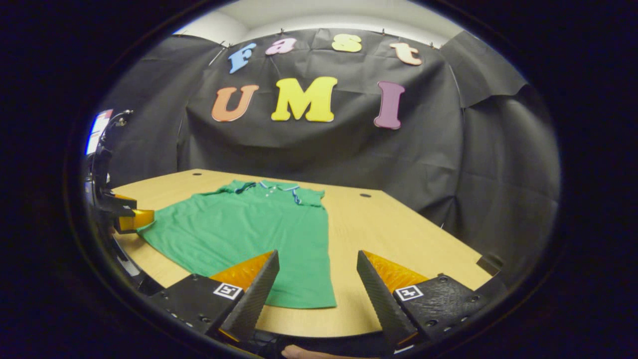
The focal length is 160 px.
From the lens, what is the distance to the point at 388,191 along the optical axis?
2.575 feet

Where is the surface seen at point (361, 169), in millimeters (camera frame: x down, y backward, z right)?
(-83, -794, 213)

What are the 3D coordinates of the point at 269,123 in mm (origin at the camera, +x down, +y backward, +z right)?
(-360, -759, -265)

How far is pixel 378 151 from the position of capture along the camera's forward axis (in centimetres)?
76.9

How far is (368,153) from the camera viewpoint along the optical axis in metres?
0.777

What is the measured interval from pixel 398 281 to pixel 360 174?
0.747 meters

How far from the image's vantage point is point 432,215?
2.307 feet

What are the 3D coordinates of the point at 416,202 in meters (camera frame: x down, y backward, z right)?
(0.114, -0.741, 0.521)

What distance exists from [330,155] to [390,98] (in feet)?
1.618

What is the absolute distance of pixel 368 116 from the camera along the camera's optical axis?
0.726 meters

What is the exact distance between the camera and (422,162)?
0.728 meters

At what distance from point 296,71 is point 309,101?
25.8cm

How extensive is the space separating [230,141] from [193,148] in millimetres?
360

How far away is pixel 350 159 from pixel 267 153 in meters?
0.429

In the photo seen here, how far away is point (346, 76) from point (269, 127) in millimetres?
531

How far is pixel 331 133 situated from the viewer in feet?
2.481

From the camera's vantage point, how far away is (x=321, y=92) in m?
0.710

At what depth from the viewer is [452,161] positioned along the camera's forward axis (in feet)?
2.168
